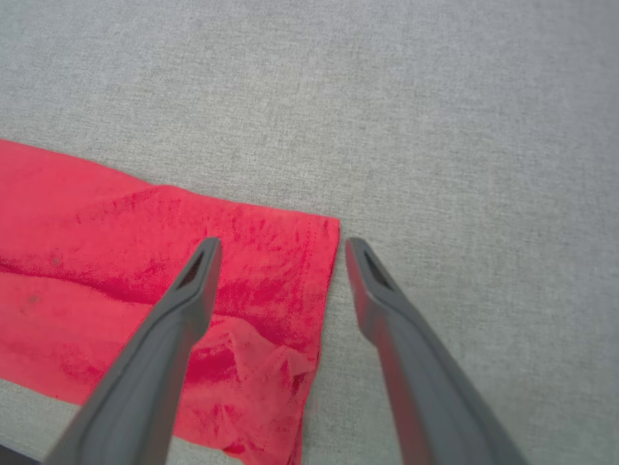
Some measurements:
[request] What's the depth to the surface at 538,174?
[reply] 0.192 m
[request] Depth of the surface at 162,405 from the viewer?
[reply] 0.062 m
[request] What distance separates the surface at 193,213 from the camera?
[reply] 0.179 m
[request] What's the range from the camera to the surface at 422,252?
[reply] 0.179 m
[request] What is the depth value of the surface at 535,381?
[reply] 0.165 m
